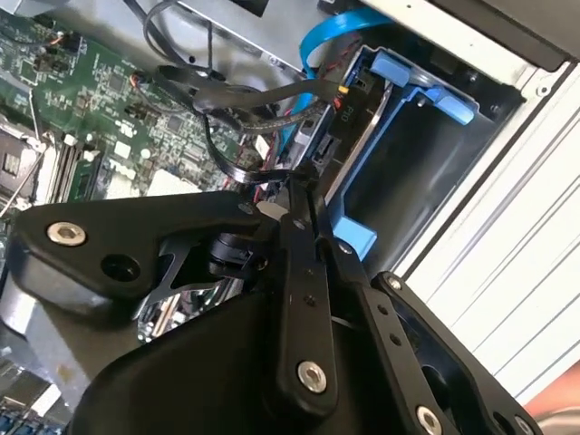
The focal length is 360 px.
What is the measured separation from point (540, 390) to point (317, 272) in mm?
441

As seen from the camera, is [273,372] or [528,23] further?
[528,23]

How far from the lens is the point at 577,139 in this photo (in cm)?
29.2

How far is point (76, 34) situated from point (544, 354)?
54.1 centimetres

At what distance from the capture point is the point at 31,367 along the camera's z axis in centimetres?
7.2

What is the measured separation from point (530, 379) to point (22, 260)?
1.581ft

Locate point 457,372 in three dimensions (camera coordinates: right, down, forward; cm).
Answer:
(4.3, 4.0, 9.1)

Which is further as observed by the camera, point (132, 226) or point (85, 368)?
point (132, 226)

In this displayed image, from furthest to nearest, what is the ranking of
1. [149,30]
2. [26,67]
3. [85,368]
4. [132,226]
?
[26,67] > [149,30] > [132,226] > [85,368]

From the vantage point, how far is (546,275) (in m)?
0.340

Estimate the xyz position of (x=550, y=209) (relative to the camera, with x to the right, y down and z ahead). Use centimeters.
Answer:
(23.4, -0.6, 31.7)

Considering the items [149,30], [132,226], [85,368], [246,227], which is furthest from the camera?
[149,30]

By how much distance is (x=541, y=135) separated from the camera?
11.64 inches

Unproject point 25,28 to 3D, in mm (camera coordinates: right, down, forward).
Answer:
(-221, -158, 299)

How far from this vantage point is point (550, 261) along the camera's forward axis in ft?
1.096

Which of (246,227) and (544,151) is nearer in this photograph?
(246,227)

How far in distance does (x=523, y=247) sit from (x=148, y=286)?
14.21 inches

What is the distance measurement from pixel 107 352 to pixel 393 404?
0.178 feet

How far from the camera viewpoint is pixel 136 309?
7.1 cm

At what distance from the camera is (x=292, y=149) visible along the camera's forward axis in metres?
0.225

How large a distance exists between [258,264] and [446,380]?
0.201 feet

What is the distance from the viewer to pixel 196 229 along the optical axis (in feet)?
0.313

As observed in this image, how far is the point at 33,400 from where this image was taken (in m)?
0.321
